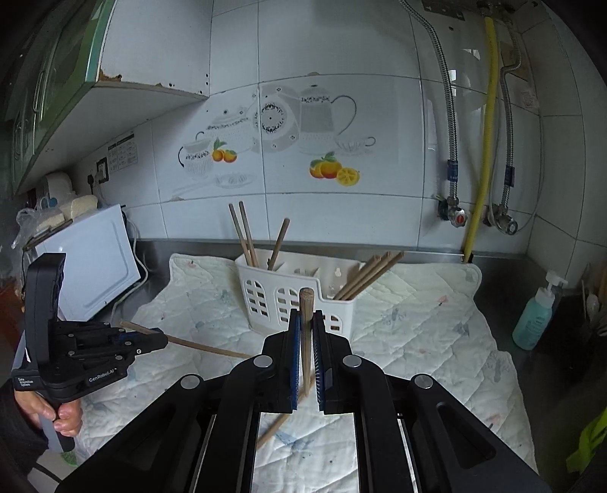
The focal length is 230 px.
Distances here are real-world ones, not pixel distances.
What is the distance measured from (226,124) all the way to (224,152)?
6.6cm

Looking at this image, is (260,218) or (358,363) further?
(260,218)

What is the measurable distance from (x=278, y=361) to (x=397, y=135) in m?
0.45

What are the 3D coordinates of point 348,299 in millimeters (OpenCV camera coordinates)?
(65, 58, 325)

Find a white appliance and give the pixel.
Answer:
(94, 258)

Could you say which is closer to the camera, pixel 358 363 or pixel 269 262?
pixel 358 363

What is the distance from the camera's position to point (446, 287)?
1.455 feet

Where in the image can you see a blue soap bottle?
(534, 318)

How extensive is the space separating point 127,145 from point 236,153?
16.03 inches

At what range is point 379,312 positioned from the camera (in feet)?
1.47

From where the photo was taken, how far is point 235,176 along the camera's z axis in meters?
0.48

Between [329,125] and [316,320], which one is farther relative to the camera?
[329,125]

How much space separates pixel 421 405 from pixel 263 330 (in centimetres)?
38.1

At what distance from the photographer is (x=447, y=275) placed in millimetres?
432

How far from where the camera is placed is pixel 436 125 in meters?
0.35

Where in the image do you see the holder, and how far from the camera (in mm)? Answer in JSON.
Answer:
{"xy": [258, 300], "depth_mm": 379}

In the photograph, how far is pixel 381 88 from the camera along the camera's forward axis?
34.2cm

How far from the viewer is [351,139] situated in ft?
1.32

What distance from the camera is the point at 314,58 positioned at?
1.110ft

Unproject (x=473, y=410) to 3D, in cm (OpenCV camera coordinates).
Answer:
(24.1, 21.5, 20.8)
